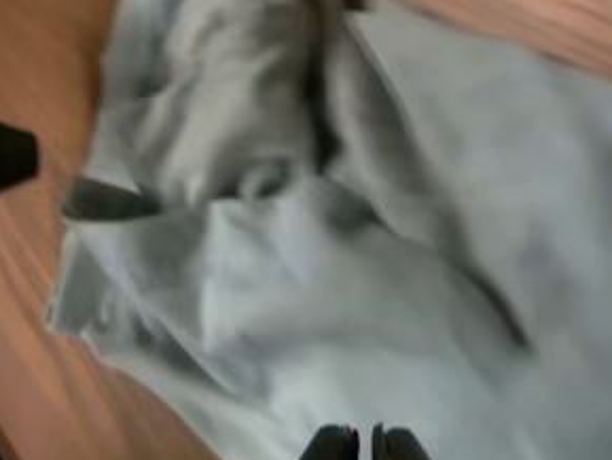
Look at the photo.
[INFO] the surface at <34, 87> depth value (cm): 35
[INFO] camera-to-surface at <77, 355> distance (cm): 35
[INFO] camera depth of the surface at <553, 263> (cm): 17
